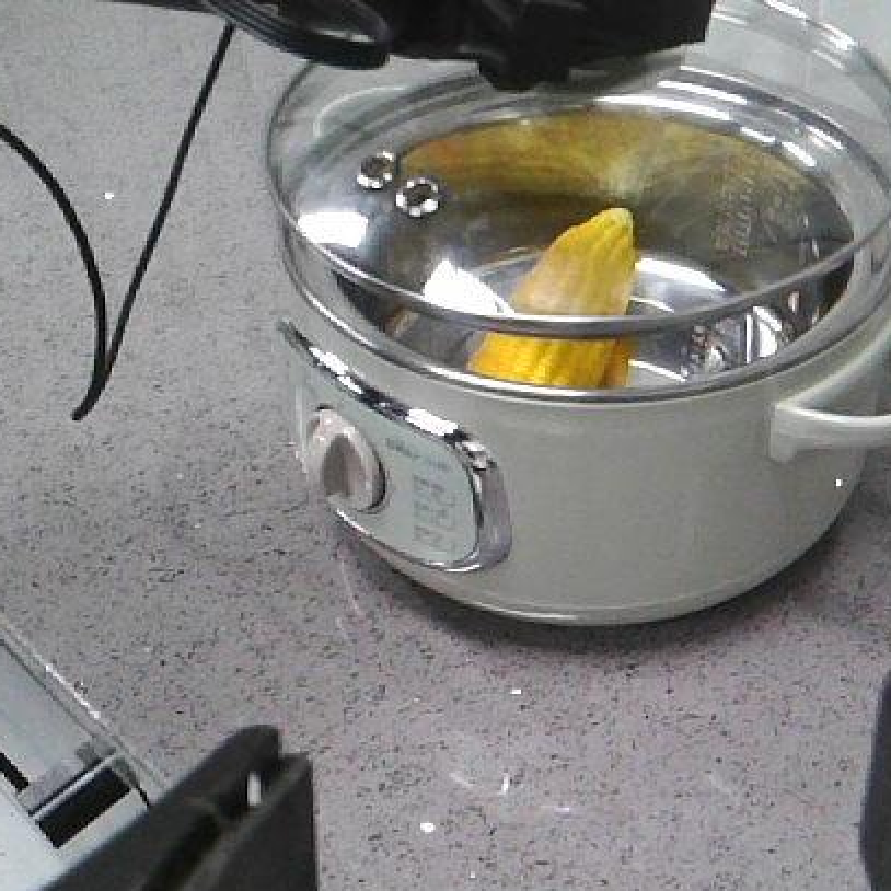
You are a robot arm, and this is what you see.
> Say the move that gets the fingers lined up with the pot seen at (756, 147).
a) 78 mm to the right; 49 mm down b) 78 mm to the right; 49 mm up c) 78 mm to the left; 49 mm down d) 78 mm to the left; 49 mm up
b
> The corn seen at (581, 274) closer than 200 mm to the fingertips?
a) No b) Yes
a
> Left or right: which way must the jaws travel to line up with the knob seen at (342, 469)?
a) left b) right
a
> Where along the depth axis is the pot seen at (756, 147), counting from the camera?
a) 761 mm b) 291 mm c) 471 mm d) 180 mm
c
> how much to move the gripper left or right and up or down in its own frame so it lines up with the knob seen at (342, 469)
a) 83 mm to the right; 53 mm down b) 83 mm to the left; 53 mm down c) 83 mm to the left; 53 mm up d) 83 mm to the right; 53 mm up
b
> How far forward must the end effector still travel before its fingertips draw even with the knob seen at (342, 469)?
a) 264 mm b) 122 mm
a
